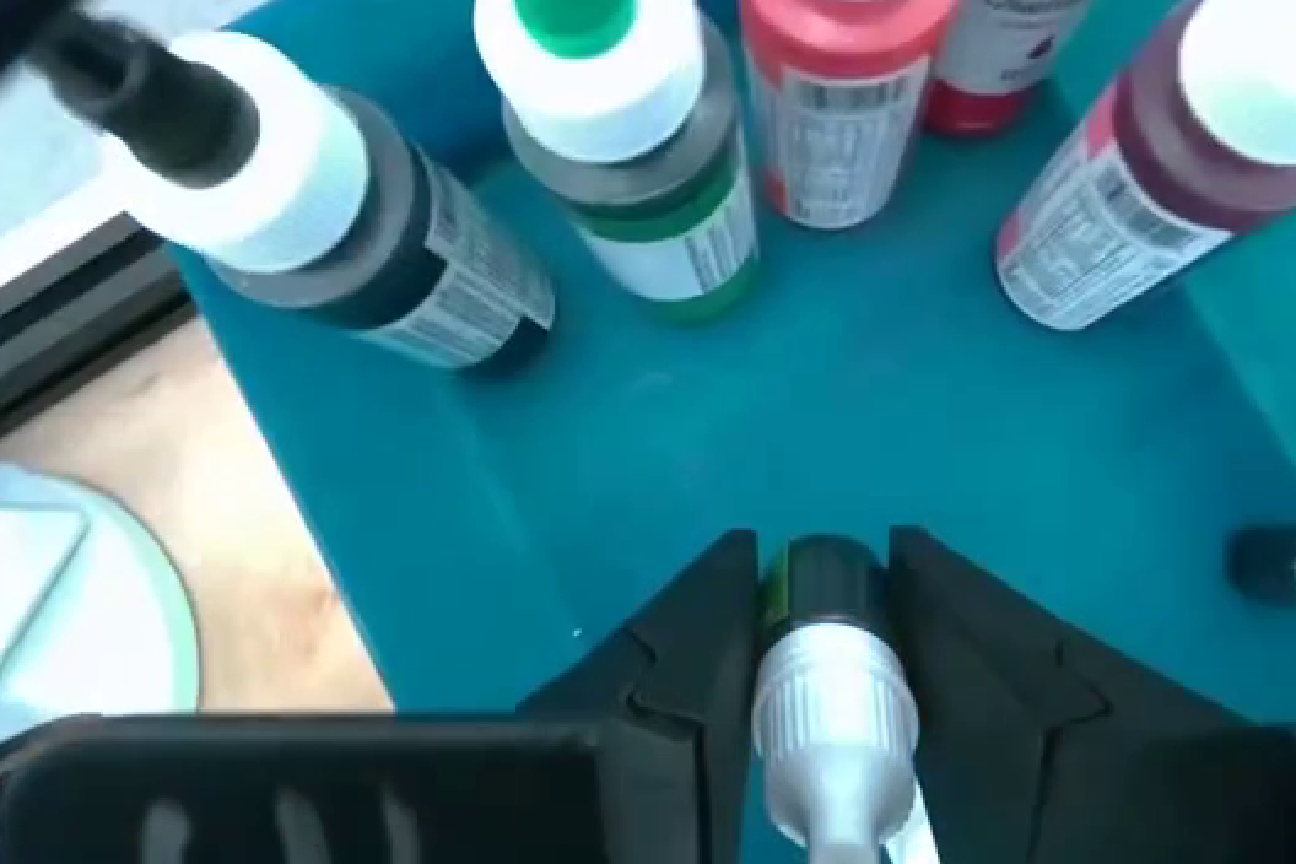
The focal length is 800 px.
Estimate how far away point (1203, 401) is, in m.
0.185
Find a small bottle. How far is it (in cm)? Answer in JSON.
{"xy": [263, 168], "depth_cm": 9.5}
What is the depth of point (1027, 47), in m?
0.152
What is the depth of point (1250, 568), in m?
0.176
